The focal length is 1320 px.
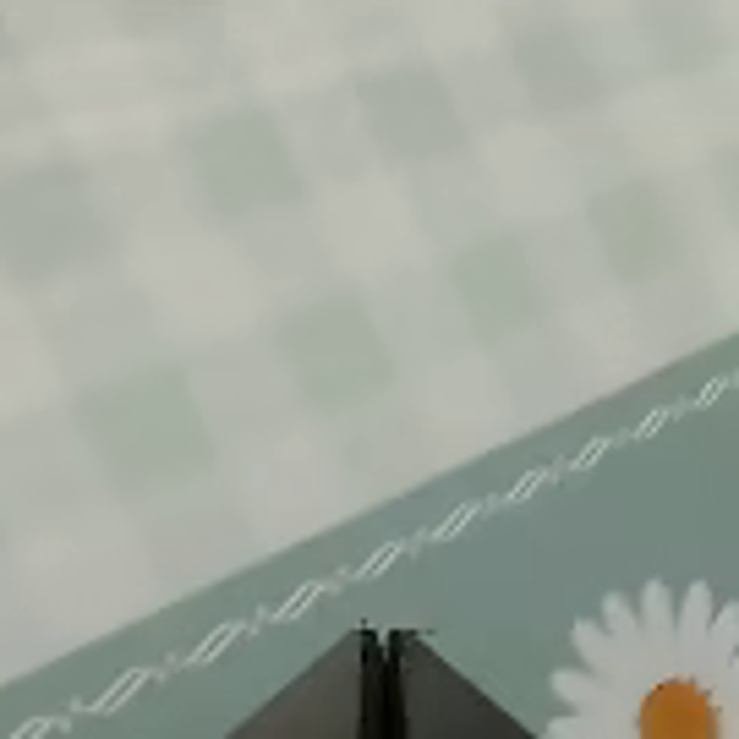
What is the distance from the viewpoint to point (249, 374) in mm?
464

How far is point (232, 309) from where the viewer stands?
469 mm

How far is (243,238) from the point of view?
0.479 metres

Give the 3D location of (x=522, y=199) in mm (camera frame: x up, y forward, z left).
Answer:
(69, 541, -62)

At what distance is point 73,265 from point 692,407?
0.259m

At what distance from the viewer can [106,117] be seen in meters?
0.470

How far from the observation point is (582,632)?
0.491m

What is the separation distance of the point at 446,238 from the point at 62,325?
0.516ft

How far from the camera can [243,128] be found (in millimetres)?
493

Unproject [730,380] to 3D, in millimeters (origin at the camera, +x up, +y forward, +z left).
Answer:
(-5, 559, -154)

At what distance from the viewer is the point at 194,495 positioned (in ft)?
1.452

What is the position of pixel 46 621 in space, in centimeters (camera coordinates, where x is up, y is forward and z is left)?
(-7.9, 41.0, 10.1)

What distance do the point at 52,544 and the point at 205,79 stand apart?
18.2cm

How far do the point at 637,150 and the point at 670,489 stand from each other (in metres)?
0.151

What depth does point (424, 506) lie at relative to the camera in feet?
1.570

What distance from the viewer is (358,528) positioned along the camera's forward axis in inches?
18.30

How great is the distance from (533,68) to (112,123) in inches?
7.32

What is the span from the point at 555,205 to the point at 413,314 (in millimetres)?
89
